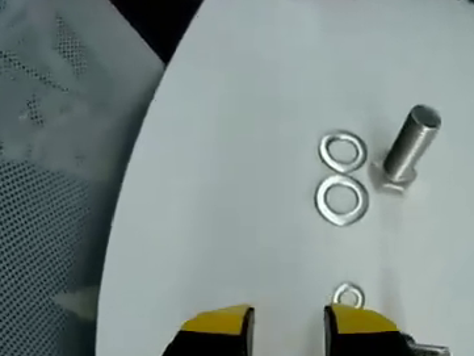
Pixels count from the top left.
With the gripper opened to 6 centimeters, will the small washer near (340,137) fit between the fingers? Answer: Yes.
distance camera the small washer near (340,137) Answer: About 20.7 centimeters.
